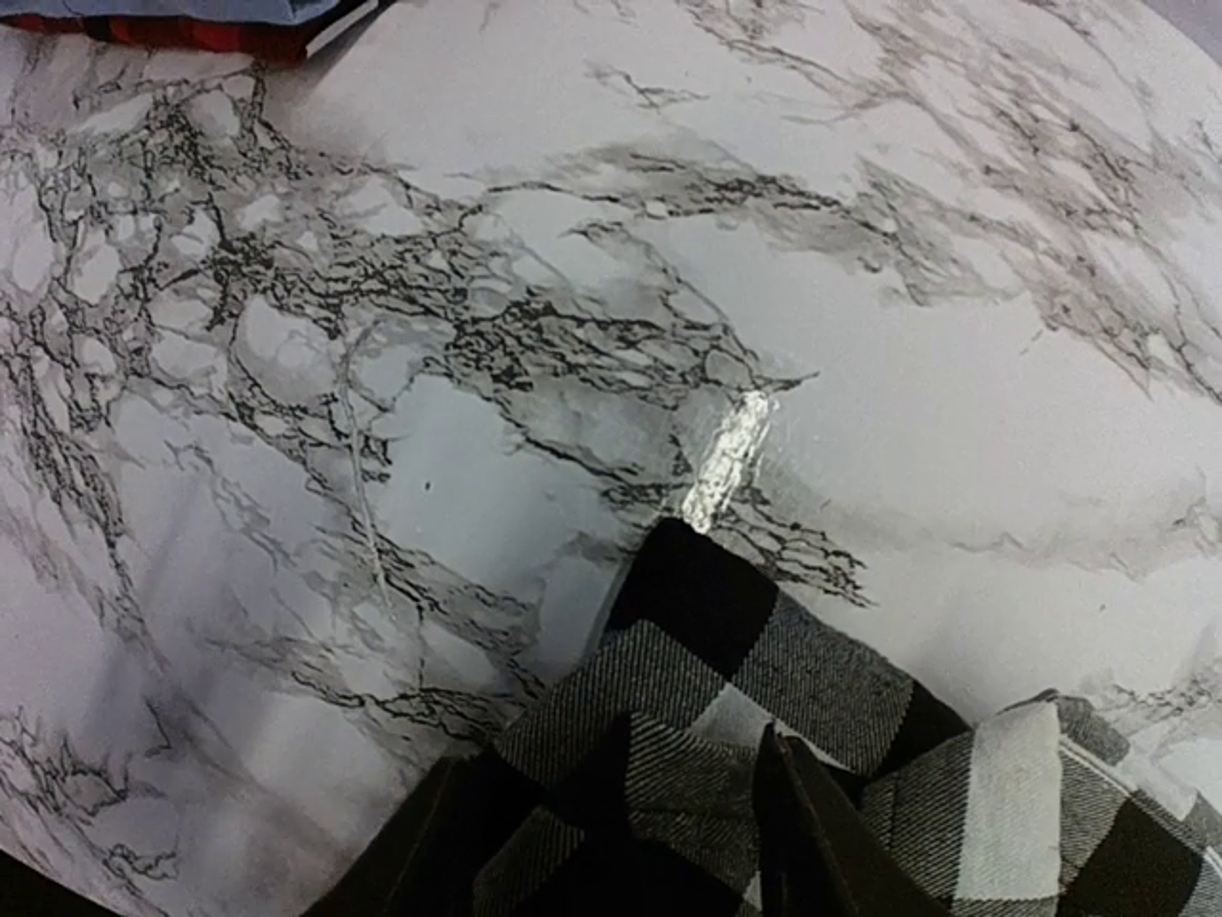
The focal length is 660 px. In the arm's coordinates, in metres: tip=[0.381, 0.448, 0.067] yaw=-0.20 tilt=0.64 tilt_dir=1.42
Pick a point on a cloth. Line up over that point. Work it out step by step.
Cloth: pixel (736, 759)
Where the gripper would land: (604, 763)
Gap right in the image ≈ 0.024 m
Gap up in the image ≈ 0.000 m
Image right, in the arm's axes = (cos(yaw), sin(yaw)) = (cos(-0.20), sin(-0.20)) = (0.980, -0.199)
Image up, in the arm's axes = (-sin(yaw), cos(yaw)) = (0.199, 0.980)
Move = gap right · image right + gap up · image up = 0.024 · (0.980, -0.199) + 0.000 · (0.199, 0.980) = (0.024, -0.005) m
Target = tip + move = (0.381, 0.448) + (0.024, -0.005) = (0.405, 0.443) m
Distance to move = √(0.024² + (-0.005)²) = 0.025 m
Lined up before the move (within 0.02 m)? 0.025 ≥ 0.02, so no
